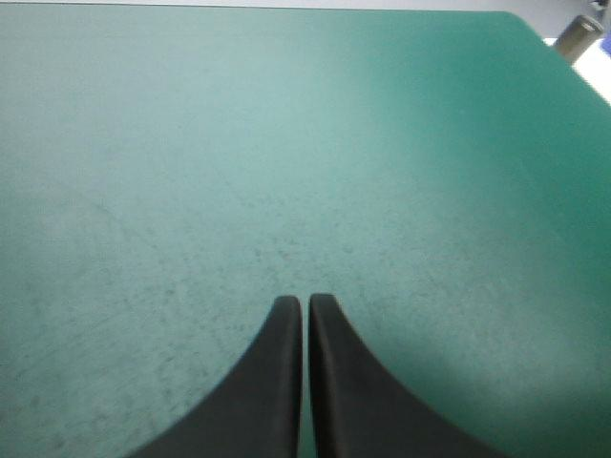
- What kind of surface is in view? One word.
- Tabletop
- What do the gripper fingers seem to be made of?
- Dark plastic or metal
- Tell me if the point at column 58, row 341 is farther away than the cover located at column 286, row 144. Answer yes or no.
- no
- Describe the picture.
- A mostly bare, flat teal-green surface fills the view, with two dark gripper tips at the bottom and a blurry object in the top right corner.
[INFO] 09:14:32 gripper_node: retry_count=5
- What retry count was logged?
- The logged retry count is 5.
